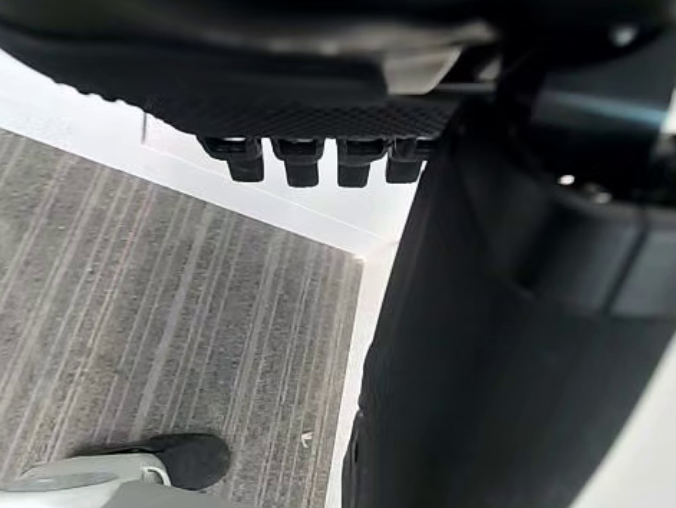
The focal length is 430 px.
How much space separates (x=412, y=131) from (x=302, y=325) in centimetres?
63.6

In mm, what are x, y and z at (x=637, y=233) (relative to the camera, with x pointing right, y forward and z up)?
(29, 43, 2)

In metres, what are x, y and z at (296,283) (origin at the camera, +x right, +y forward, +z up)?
(-0.070, 0.705, -0.048)

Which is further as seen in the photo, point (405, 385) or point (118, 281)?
point (118, 281)

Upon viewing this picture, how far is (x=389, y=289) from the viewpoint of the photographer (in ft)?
0.23

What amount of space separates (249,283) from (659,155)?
2.129 ft

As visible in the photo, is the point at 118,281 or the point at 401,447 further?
the point at 118,281

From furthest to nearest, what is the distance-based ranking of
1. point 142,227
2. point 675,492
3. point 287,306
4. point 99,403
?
point 287,306, point 142,227, point 99,403, point 675,492

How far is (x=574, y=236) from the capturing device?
0.148 feet

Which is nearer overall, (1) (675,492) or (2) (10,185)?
(1) (675,492)

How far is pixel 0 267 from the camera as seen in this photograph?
0.53m

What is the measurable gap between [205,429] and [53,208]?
14.60 inches

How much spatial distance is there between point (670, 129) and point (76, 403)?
0.67 metres

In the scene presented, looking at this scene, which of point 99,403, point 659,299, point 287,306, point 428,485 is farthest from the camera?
point 287,306

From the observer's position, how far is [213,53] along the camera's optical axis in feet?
0.17

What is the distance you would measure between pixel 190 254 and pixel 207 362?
0.533ft

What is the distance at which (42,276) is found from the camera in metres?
0.55

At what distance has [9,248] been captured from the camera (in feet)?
1.78

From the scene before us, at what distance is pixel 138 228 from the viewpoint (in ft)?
2.04

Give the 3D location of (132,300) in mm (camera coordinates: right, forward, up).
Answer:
(-288, 590, -65)

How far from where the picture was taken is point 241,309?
654 mm

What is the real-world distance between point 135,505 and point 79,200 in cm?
53.3

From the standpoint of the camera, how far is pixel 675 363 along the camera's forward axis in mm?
279
